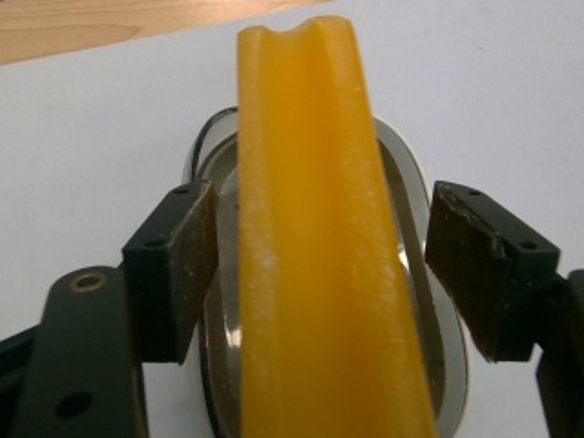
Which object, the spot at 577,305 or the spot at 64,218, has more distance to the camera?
spot at 64,218
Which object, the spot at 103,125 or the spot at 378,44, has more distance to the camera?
spot at 378,44
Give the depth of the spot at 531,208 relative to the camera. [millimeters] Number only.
199
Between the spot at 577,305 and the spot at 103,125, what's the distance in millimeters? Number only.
198
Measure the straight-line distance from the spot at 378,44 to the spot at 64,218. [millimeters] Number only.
186
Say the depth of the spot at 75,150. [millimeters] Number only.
187
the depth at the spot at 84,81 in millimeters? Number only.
199
